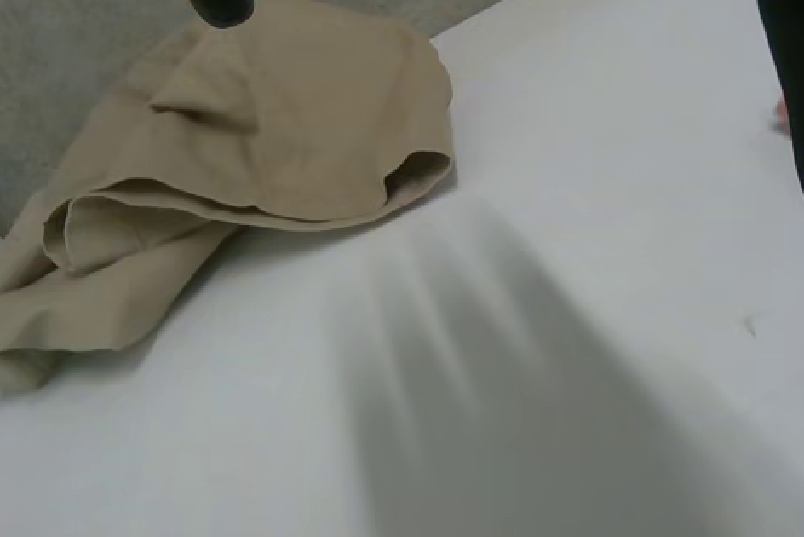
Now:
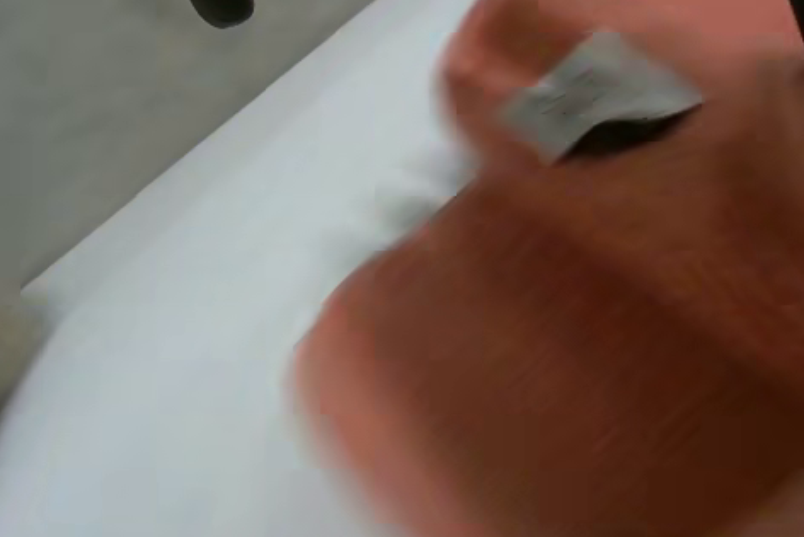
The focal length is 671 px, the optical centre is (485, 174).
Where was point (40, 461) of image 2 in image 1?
[528, 137]
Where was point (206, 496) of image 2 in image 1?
[713, 152]
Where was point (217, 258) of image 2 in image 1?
[630, 48]
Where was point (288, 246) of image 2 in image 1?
[709, 44]
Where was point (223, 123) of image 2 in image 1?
out of view
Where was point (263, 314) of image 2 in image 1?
[707, 77]
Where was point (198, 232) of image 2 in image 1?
[593, 33]
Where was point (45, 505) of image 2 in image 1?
[554, 154]
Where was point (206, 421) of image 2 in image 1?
[687, 123]
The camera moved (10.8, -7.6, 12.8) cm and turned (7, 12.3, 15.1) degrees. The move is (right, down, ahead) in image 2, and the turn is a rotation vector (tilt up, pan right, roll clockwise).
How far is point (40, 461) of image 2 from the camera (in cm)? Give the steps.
Match in image 1: (528, 137)
Lens distortion: small
Without the rotation = (528, 137) rotated by (-7, -12.3, -15.1) degrees = (384, 228)
Disparity in x = 384 - 40 = 344 px
Pixels from centre = 384 - 485 = -101 px
Depth = (focal length × move right - pixels from centre × move ahead) / disparity = (671 × 10.8 - (-101) × 12.8) / 344 = (7246.8 - (-1292.8)) / 344 = 8539.6 / 344 = 24.8 cm
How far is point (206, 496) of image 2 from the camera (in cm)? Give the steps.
Match in image 1: (713, 152)
Lens distortion: small
Without the rotation = (713, 152) rotated by (-7, -12.3, -15.1) degrees = (560, 195)
Disparity in x = 560 - 206 = 354 px
Pixels from centre = 560 - 485 = 75 px
Depth = (focal length × move right - pixels from centre × move ahead) / disparity = (671 × 10.8 - 75 × 12.8) / 354 = (7246.8 - 960) / 354 = 6286.8 / 354 = 17.8 cm
